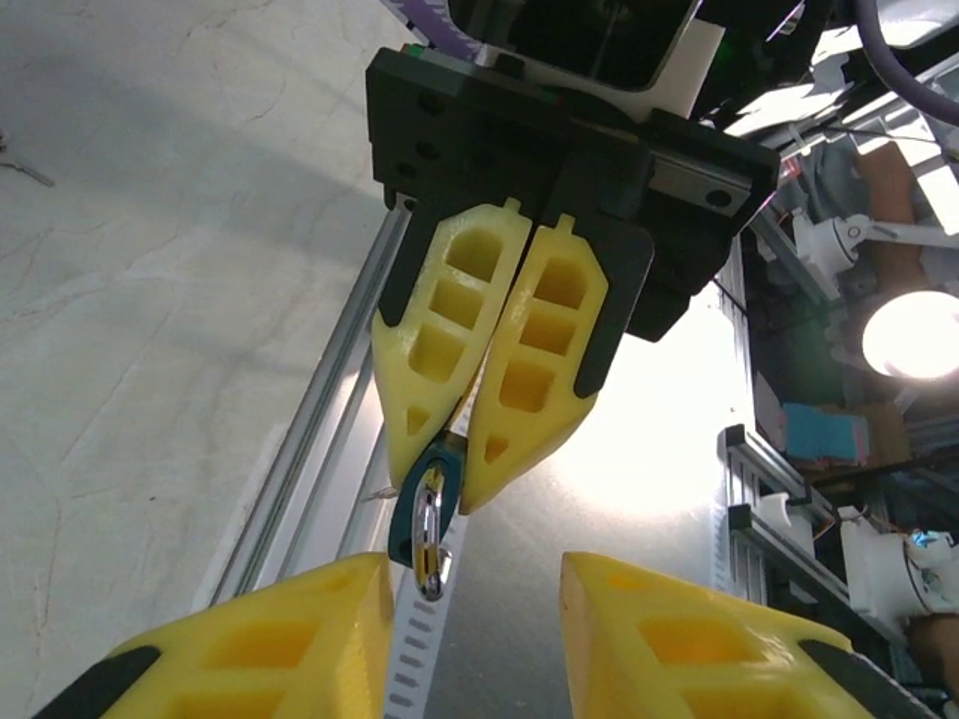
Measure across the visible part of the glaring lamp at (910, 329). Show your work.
True size ≈ 11.7 cm
Edges: (910, 292), (910, 378)
Size in pixels = 378 − 292 = 86 px
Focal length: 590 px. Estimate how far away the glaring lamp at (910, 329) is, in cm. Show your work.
Distance = focal length × true size / size in pixels = 590 × 11.7 / 86 = 80.3 cm
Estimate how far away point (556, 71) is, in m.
0.140
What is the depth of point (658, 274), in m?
0.163
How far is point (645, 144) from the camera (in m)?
0.139
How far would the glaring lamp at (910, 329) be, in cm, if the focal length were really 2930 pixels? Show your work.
Distance = focal length × true size / size in pixels = 2930 × 11.7 / 86 = 398.6 cm
